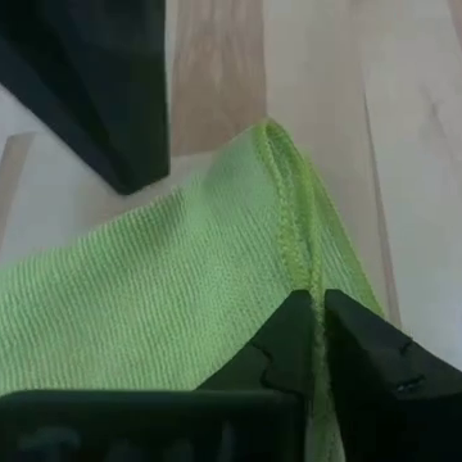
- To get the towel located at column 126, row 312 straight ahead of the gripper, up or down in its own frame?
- Down
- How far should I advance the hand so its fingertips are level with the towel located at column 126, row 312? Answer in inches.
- 1.2 in
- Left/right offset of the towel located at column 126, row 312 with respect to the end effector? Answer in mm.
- Left 62 mm
